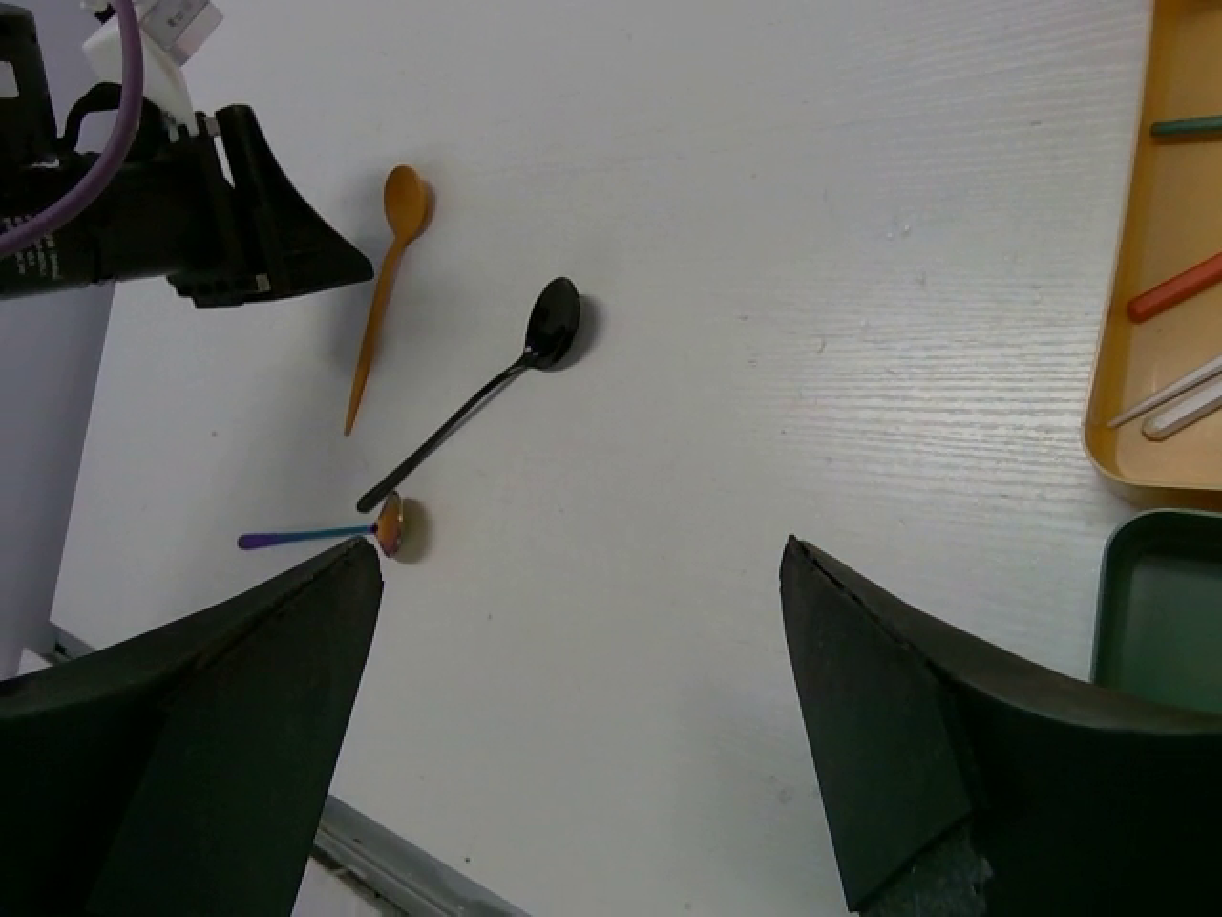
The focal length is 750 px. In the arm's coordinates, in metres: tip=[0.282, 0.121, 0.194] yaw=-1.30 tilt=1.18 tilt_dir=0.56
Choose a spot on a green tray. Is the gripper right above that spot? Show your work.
Green tray: pixel (1159, 593)
Spot straight below the gripper: (857, 591)
Error right in the picture ≈ 0.098 m
Error up in the picture ≈ -0.002 m
Picture right, in the arm's axes = (cos(yaw), sin(yaw)) = (cos(-1.30), sin(-1.30)) = (0.267, -0.964)
Picture up, in the arm's axes = (-sin(yaw), cos(yaw)) = (0.964, 0.267)
Move = error right * picture right + error up * picture up = 0.098 * (0.267, -0.964) + (-0.002) * (0.964, 0.267) = (0.024, -0.095) m
New position = tip + move = (0.282, 0.121) + (0.024, -0.095) = (0.306, 0.026) m
Distance to move = sqrt(0.024^2 + (-0.095)^2) = 0.098 m
Lined up (within 0.02 m)? 0.098 >= 0.02, so no
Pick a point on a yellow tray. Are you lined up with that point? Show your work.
Yellow tray: pixel (1173, 224)
Spot straight below the gripper: (857, 591)
Error right in the picture ≈ 0.115 m
Error up in the picture ≈ 0.121 m
Picture right, in the arm's axes = (cos(yaw), sin(yaw)) = (cos(-1.30), sin(-1.30)) = (0.267, -0.964)
Picture up, in the arm's axes = (-sin(yaw), cos(yaw)) = (0.964, 0.267)
Move = error right * picture right + error up * picture up = 0.115 * (0.267, -0.964) + 0.121 * (0.964, 0.267) = (0.147, -0.079) m
New position = tip + move = (0.282, 0.121) + (0.147, -0.079) = (0.429, 0.042) m
Distance to move = sqrt(0.147^2 + (-0.079)^2) = 0.167 m
Lined up (within 0.02 m)? 0.167 >= 0.02, so no
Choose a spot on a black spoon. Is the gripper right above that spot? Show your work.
Black spoon: pixel (558, 310)
Spot straight below the gripper: (857, 591)
Error right in the picture ≈ -0.137 m
Error up in the picture ≈ 0.144 m
Picture right, in the arm's axes = (cos(yaw), sin(yaw)) = (cos(-1.30), sin(-1.30)) = (0.267, -0.964)
Picture up, in the arm's axes = (-sin(yaw), cos(yaw)) = (0.964, 0.267)
Move = error right * picture right + error up * picture up = -0.137 * (0.267, -0.964) + 0.144 * (0.964, 0.267) = (0.102, 0.171) m
New position = tip + move = (0.282, 0.121) + (0.102, 0.171) = (0.384, 0.292) m
Distance to move = sqrt(0.102^2 + 0.171^2) = 0.199 m
Lined up (within 0.02 m)? 0.199 >= 0.02, so no
